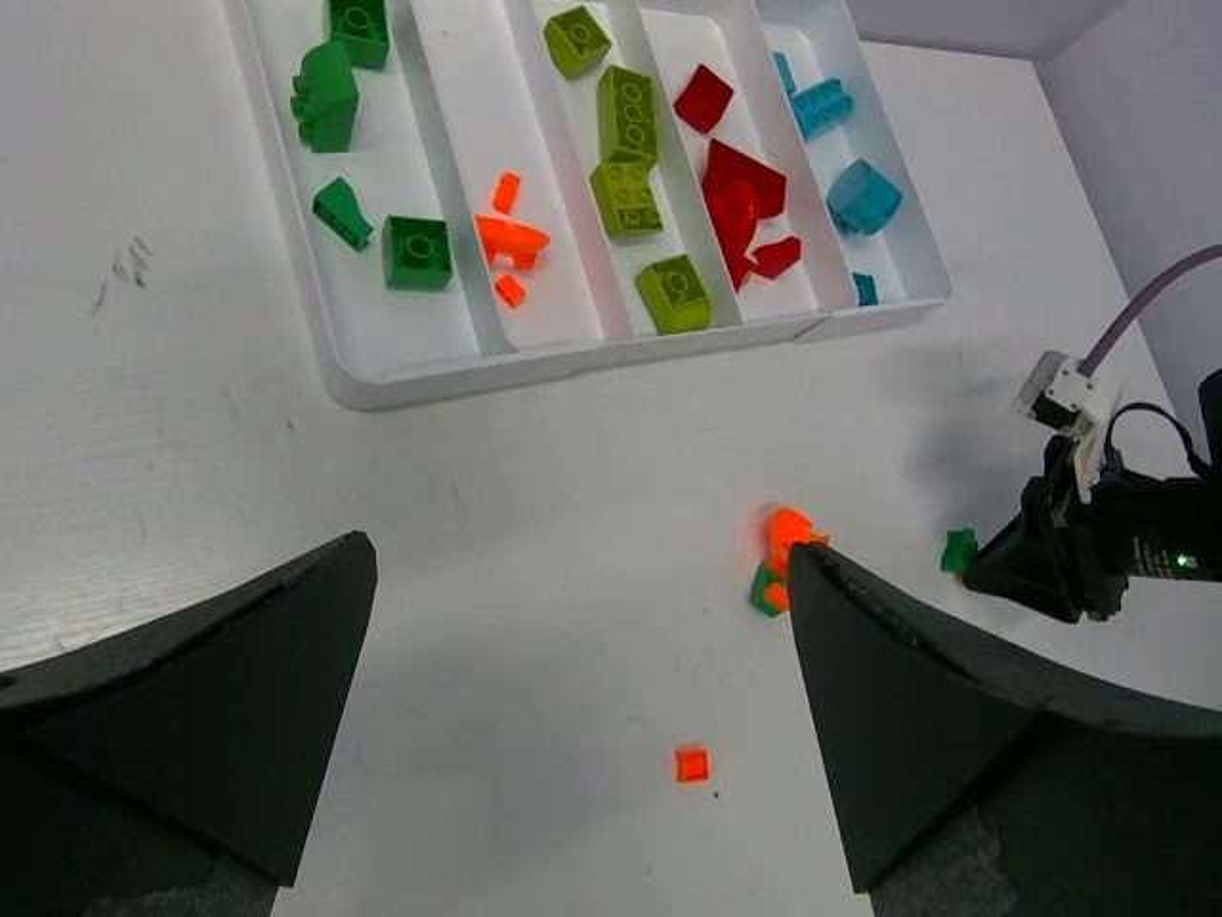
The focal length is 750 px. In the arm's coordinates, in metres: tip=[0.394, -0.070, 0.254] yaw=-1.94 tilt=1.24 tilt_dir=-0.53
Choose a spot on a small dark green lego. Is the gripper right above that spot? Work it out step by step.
Small dark green lego: pixel (325, 86)
Spot straight below the gripper: (382, 643)
Error right in the image: about -0.065 m
Error up in the image: about 0.263 m
Image right, in the arm's axes = (cos(yaw), sin(yaw)) = (cos(-1.94), sin(-1.94)) = (-0.361, -0.933)
Image up, in the arm's axes = (-sin(yaw), cos(yaw)) = (0.933, -0.361)
Move = error right * image right + error up * image up = -0.065 * (-0.361, -0.933) + 0.263 * (0.933, -0.361) = (0.269, -0.034) m
Target = tip + move = (0.394, -0.070) + (0.269, -0.034) = (0.663, -0.104) m
Distance to move = sqrt(0.269^2 + (-0.034)^2) = 0.271 m
Lined up (within 0.02 m)? 0.271 >= 0.02, so no
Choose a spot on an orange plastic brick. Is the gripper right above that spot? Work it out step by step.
Orange plastic brick: pixel (506, 190)
Spot straight below the gripper: (382, 643)
Error right in the image: about 0.041 m
Error up in the image: about 0.262 m
Image right, in the arm's axes = (cos(yaw), sin(yaw)) = (cos(-1.94), sin(-1.94)) = (-0.361, -0.933)
Image up, in the arm's axes = (-sin(yaw), cos(yaw)) = (0.933, -0.361)
Move = error right * image right + error up * image up = 0.041 * (-0.361, -0.933) + 0.262 * (0.933, -0.361) = (0.230, -0.133) m
Target = tip + move = (0.394, -0.070) + (0.230, -0.133) = (0.624, -0.203) m
Distance to move = sqrt(0.230^2 + (-0.133)^2) = 0.266 m
Lined up (within 0.02 m)? 0.266 >= 0.02, so no
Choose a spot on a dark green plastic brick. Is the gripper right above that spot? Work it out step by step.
Dark green plastic brick: pixel (413, 243)
Spot straight below the gripper: (382, 643)
Error right in the image: about -0.010 m (measured parallel to the ground, though from here the point appears right of the landing spot)
Error up in the image: about 0.205 m
Image right, in the arm's axes = (cos(yaw), sin(yaw)) = (cos(-1.94), sin(-1.94)) = (-0.361, -0.933)
Image up, in the arm's axes = (-sin(yaw), cos(yaw)) = (0.933, -0.361)
Move = error right * image right + error up * image up = -0.010 * (-0.361, -0.933) + 0.205 * (0.933, -0.361) = (0.195, -0.065) m
Target = tip + move = (0.394, -0.070) + (0.195, -0.065) = (0.589, -0.135) m
Distance to move = sqrt(0.195^2 + (-0.065)^2) = 0.206 m
Lined up (within 0.02 m)? 0.206 >= 0.02, so no
